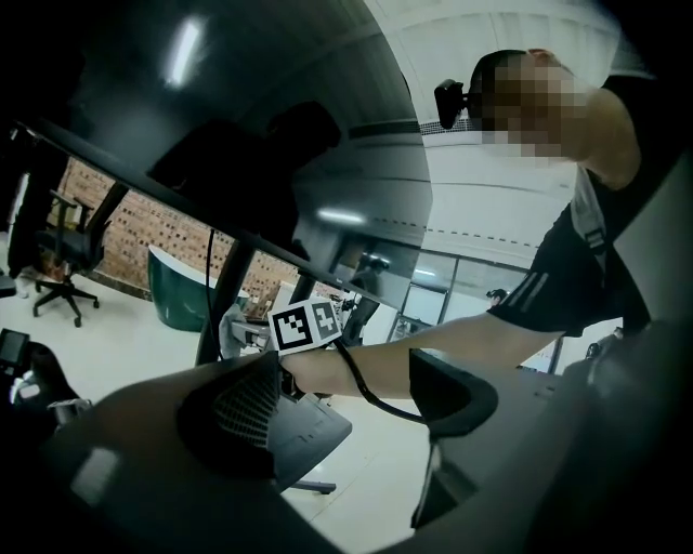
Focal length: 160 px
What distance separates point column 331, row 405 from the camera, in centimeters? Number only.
127.7
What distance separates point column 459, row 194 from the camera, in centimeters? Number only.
183.4
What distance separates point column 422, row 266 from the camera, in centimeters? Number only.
375.3
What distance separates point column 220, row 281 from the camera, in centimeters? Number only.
26.8
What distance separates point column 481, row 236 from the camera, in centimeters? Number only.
273.5
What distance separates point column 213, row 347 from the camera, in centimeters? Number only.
26.5
